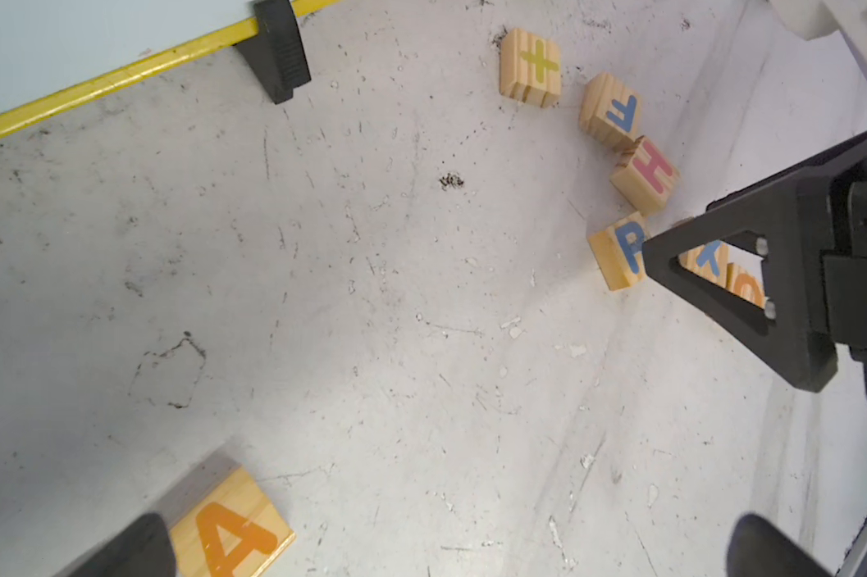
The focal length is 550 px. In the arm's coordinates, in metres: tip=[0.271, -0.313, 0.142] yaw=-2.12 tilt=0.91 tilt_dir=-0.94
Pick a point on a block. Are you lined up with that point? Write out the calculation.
Block: pixel (233, 542)
Going straight down, the gripper lands at: (308, 498)
Error right in the picture ≈ -0.026 m
Error up in the picture ≈ -0.011 m
Picture right, in the arm's axes = (cos(yaw), sin(yaw)) = (cos(-2.12), sin(-2.12)) = (-0.522, -0.853)
Picture up, in the arm's axes = (-sin(yaw), cos(yaw)) = (0.853, -0.522)
Move = error right × picture right + error up × picture up = -0.026 × (-0.522, -0.853) + (-0.011) × (0.853, -0.522) = (0.004, 0.028) m
Target = tip + move = (0.271, -0.313) + (0.004, 0.028) = (0.275, -0.285) m
Distance to move = √(0.004² + 0.028²) = 0.028 m
Lined up (within 0.02 m)? 0.028 ≥ 0.02, so no
